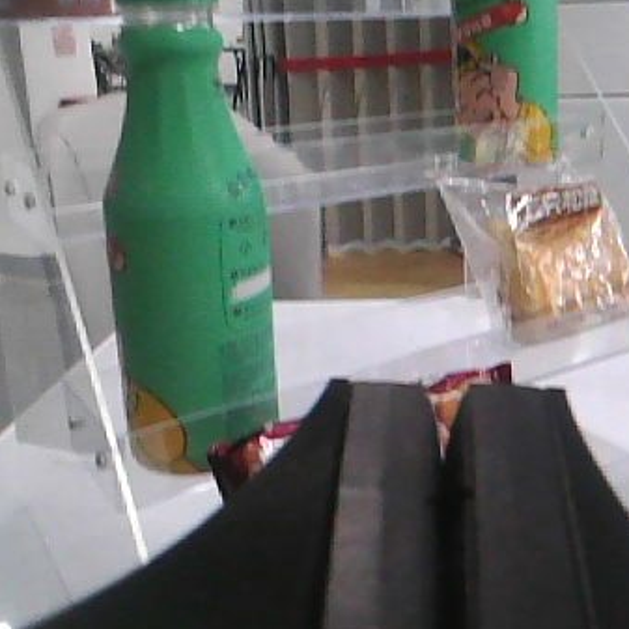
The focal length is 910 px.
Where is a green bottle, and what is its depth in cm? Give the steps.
Position in the image: (187, 211)
Opposite edges: (105, 221), (263, 206)
Size in pixels = sqrt((263 - 105)^2 + (221 - 206)^2) = 159 px
Actual size: about 6.3 cm
Depth = focal length * actual size / size in pixels = 910 * 6.3 / 159 = 36.1 cm
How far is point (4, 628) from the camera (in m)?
0.451
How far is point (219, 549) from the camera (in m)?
0.077
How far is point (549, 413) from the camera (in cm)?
10.7
